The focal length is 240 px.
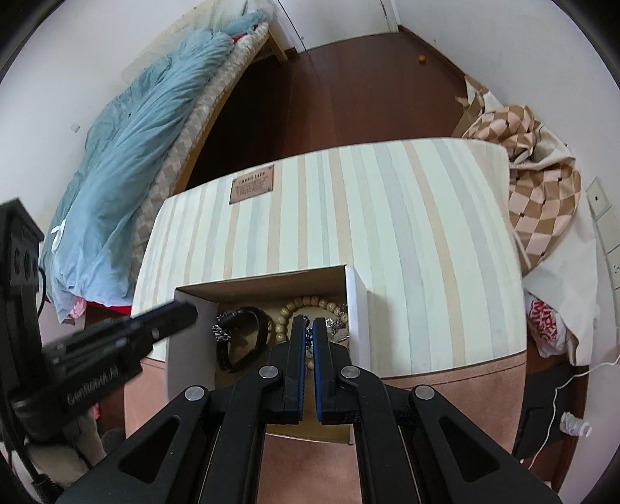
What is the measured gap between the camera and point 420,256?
20.7 centimetres

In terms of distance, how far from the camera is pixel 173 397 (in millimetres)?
178

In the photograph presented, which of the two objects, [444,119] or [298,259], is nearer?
[298,259]

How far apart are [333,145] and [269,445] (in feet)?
3.296

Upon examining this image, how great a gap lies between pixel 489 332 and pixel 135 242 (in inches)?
24.38

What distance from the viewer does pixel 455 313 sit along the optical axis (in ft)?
0.584

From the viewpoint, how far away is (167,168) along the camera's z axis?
1.659ft

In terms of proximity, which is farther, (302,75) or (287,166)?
(302,75)

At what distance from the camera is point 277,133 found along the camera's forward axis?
1.080m

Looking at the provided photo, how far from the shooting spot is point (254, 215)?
30.2cm

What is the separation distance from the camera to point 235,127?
4.175 ft

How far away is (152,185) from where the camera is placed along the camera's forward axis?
1.570 feet

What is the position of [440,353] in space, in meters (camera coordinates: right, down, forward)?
(0.112, 0.077, 0.172)

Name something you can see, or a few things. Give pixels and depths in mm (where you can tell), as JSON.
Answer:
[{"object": "dark band", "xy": [248, 337]}, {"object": "brown label", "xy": [252, 189], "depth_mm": 321}, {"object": "beaded bracelet", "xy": [307, 301]}]

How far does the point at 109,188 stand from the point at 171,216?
18.3 cm

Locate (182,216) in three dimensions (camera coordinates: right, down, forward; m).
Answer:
(-0.219, -0.082, 0.370)

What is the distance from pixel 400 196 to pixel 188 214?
0.330m

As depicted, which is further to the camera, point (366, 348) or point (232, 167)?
point (232, 167)
